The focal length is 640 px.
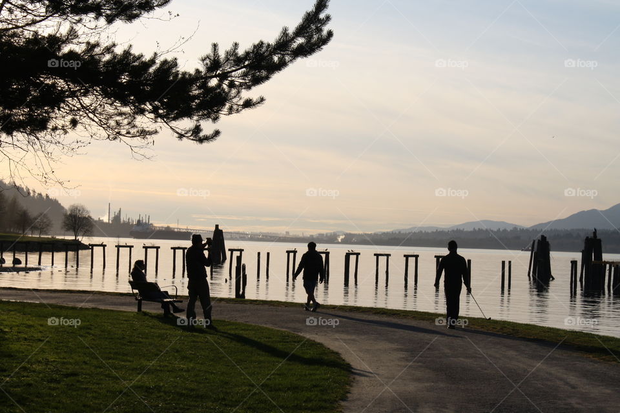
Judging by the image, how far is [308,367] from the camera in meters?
10.7

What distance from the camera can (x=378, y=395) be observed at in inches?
354

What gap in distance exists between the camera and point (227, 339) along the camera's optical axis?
13.1 m

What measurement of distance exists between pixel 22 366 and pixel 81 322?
15.5ft

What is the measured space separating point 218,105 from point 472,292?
46804 mm

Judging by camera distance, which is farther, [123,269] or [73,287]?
[123,269]

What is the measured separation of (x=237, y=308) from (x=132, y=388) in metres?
11.2

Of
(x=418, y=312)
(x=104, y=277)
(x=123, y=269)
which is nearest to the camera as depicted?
(x=418, y=312)

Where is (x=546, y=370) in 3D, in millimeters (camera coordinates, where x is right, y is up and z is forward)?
(4003, -2779, 10867)

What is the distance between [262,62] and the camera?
551 inches

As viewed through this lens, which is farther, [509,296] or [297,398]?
[509,296]

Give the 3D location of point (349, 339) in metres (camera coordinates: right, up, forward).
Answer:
(0.88, -2.93, 14.21)

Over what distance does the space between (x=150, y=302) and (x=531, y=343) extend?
39.5ft

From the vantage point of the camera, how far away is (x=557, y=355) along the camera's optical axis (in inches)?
491

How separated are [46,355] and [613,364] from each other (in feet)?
32.1

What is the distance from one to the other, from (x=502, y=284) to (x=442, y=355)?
4516cm

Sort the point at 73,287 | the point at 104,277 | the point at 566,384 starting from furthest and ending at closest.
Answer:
the point at 104,277, the point at 73,287, the point at 566,384

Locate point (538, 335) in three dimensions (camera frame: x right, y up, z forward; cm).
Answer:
(540, -304, 1516)

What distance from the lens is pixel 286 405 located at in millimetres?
8305

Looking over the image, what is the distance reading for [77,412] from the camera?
759cm

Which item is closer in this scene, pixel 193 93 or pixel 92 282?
pixel 193 93

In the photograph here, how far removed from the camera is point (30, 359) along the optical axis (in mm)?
9844

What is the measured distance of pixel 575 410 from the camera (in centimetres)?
827
